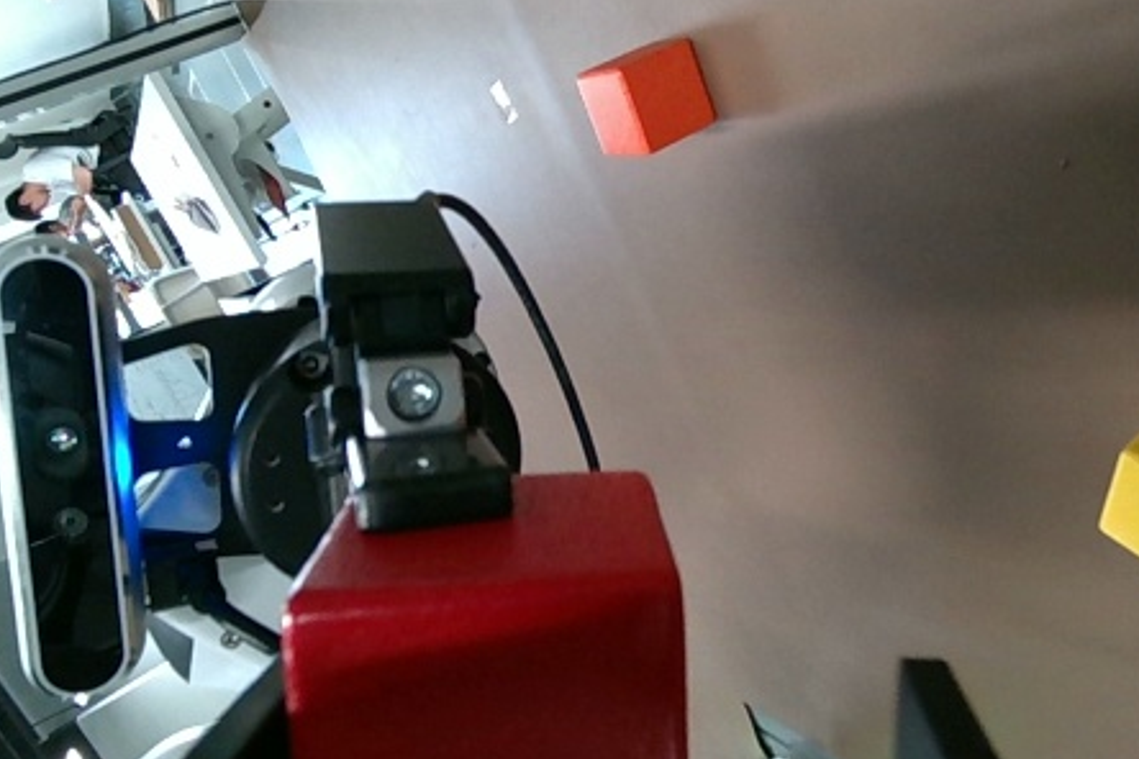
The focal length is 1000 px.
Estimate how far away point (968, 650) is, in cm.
60.8
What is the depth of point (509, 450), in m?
0.315
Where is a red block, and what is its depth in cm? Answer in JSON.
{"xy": [486, 670], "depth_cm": 13.5}
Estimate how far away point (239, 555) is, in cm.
27.8
